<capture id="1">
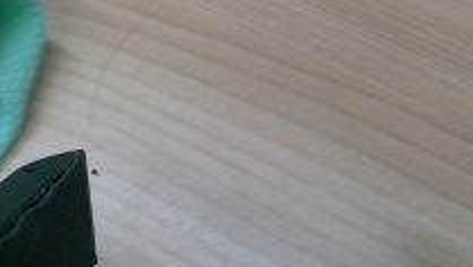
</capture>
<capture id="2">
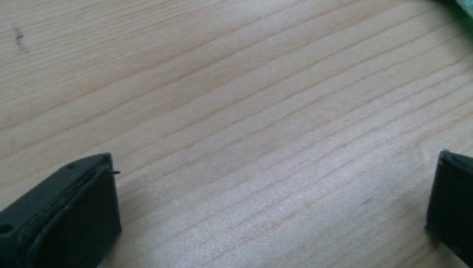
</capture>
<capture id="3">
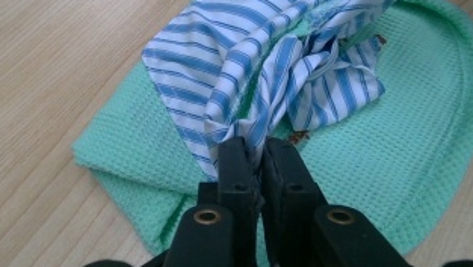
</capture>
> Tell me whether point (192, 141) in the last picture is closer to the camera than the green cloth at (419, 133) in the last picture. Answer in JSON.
{"result": true}
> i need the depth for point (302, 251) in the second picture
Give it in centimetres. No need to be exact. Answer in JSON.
{"result_cm": 9}
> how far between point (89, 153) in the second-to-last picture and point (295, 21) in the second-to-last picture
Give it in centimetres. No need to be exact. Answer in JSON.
{"result_cm": 9}
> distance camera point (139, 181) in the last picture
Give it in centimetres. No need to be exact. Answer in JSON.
{"result_cm": 13}
